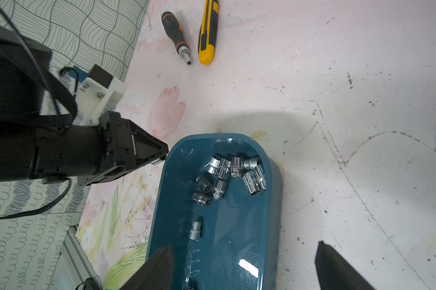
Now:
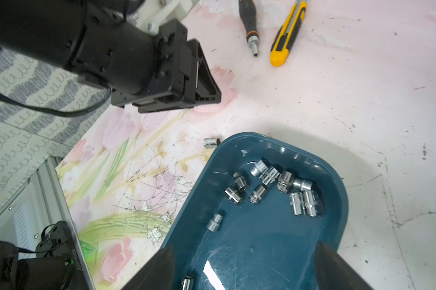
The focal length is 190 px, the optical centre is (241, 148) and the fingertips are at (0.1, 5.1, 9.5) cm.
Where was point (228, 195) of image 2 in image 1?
[195, 200]
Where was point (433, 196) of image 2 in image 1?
[369, 120]
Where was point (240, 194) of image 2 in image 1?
[208, 195]
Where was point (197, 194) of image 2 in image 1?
[163, 211]
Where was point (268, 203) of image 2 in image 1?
[231, 193]
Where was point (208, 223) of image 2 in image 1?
[189, 233]
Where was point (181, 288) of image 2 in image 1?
out of view
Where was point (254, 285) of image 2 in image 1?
[238, 274]
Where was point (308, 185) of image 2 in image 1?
[254, 161]
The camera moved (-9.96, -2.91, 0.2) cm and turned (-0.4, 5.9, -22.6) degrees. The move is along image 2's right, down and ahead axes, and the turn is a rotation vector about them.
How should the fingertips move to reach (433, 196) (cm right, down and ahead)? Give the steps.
Match in image 1: (369, 120)
Lens distortion: small
With the camera's turn undone = (369, 120) rotated by (0.4, -5.9, 22.6) degrees = (344, 165)
Parallax in x = 344 − 433 = -89 px
Pixels from centre = 344 − 241 = 103 px
Depth = (focal length × move right − pixels from centre × move ahead) ÷ parallax = (190 × (-9.96) − 103 × 0.2) ÷ (-89) = (-1892.4 − 20.6) ÷ (-89) = -1913 ÷ (-89) = 21.5 cm
Right of the camera ≈ 21.8 cm
Down from the camera ≈ 5.1 cm
From the fingertips = (right, down, depth) − fingertips = (21.8, 5.1, 21.5) − (0.1, 5.1, 9.5) = (21.7, 0.0, 12.0) cm
Is that point where the fingertips would close? no
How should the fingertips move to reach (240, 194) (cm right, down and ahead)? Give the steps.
Match in image 1: (208, 195)
Lens distortion: small
With the camera's turn undone = (208, 195) rotated by (0.4, -5.9, 22.6) degrees = (172, 174)
Parallax in x = 172 − 240 = -68 px
Pixels from centre = 172 − 241 = -69 px
Depth = (focal length × move right − pixels from centre × move ahead) ÷ parallax = (190 × (-9.96) − (-69) × 0.2) ÷ (-68) = (-1892.4 − (-13.8)) ÷ (-68) = -1878.6 ÷ (-68) = 27.6 cm
Right of the camera ≈ -0.1 cm
Down from the camera ≈ 6.3 cm
From the fingertips = (right, down, depth) − fingertips = (-0.1, 6.3, 27.6) − (0.1, 5.1, 9.5) = (-0.2, 1.2, 18.1) cm
Is that point where the fingertips would close? no
